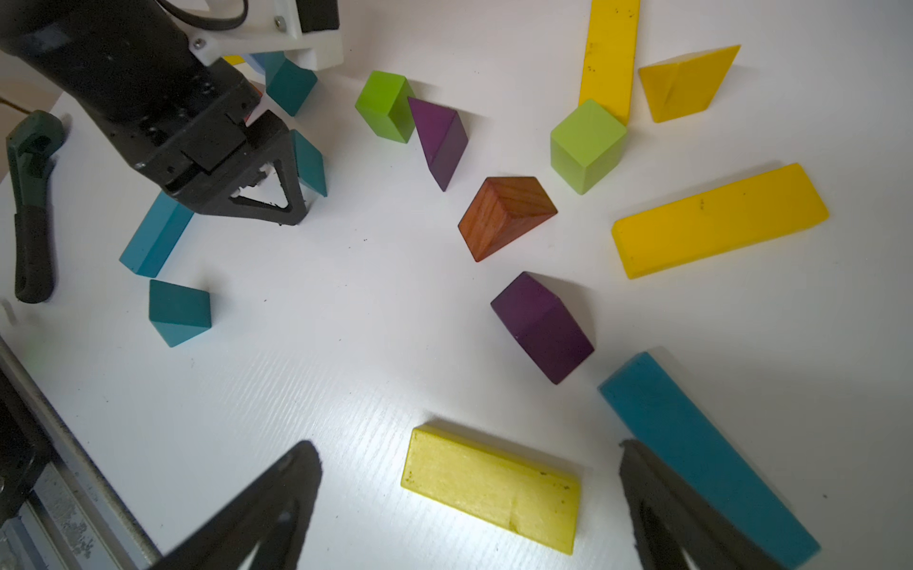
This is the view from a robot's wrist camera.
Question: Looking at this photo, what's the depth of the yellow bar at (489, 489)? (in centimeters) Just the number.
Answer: 16.1

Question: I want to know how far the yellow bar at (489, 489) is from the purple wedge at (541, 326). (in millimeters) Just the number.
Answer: 81

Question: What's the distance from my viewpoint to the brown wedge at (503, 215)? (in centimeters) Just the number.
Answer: 17.8

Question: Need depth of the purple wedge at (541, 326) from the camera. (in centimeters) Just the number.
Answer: 16.2

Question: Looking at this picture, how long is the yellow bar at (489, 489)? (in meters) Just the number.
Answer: 0.089

